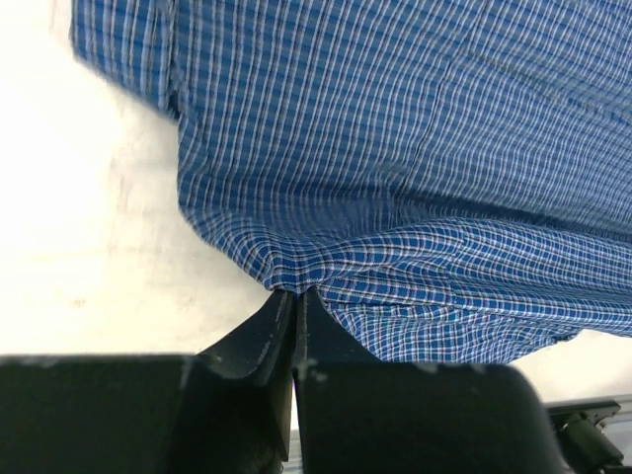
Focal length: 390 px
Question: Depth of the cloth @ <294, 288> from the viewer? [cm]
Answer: 12.9

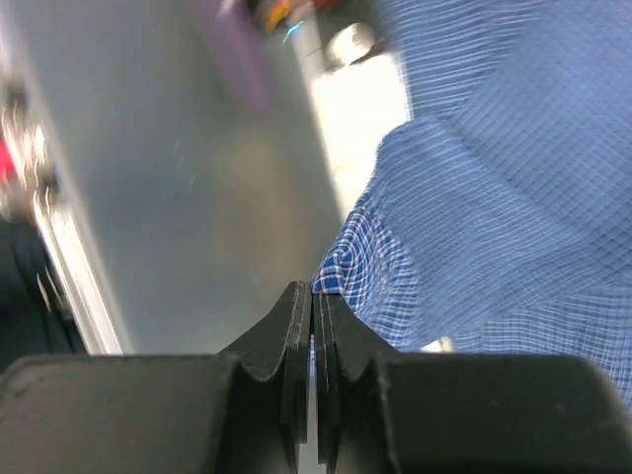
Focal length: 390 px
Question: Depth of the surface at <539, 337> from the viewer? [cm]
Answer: 33.7

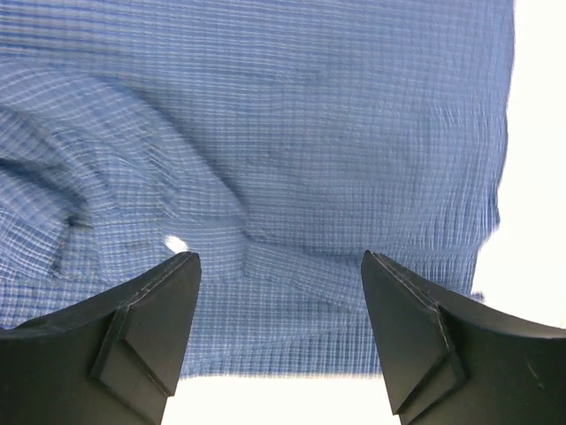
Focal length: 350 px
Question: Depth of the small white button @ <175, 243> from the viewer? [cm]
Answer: 28.6

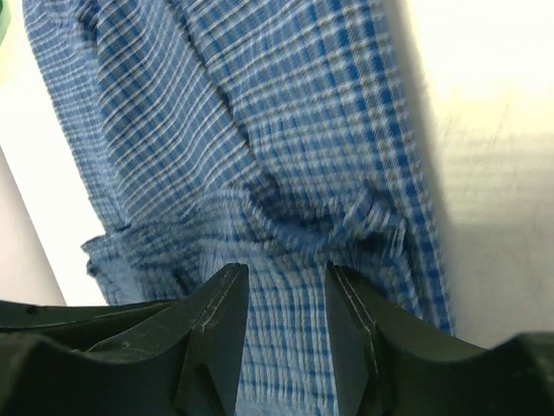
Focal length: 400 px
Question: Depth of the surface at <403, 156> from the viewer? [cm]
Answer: 10.6

